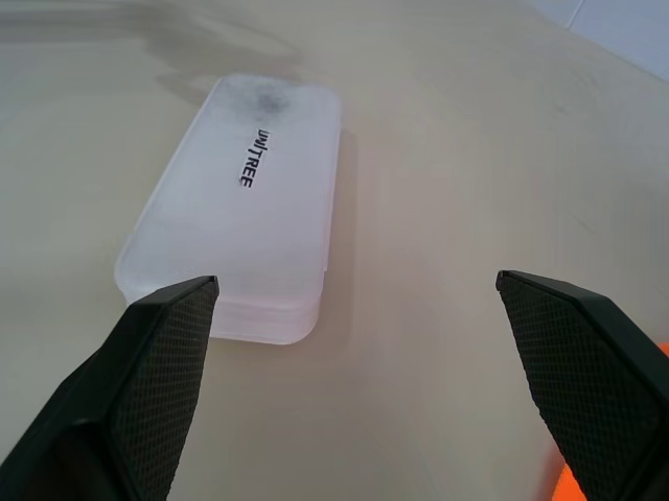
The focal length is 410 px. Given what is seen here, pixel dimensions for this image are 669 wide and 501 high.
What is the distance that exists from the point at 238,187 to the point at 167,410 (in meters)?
0.127

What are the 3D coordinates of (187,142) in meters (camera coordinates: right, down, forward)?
(-0.068, -0.052, 0.199)

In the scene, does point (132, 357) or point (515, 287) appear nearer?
point (132, 357)

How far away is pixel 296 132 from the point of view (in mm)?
218

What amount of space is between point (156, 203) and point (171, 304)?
0.108 m

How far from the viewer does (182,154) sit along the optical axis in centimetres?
19.2

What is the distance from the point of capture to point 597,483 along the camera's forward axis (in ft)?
0.216

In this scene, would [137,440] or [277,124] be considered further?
[277,124]

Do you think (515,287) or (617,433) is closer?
(617,433)

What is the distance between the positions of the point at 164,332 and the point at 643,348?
3.02 inches

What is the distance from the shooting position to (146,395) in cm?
6.3

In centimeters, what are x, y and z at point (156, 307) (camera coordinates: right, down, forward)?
(-3.1, 1.0, 7.3)

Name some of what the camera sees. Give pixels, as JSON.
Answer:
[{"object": "table", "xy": [471, 157]}]

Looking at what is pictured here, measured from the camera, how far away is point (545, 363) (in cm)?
8.1

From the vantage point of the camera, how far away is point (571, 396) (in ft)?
0.238

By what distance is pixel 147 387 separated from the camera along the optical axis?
0.208 ft

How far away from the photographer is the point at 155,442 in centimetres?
6.6
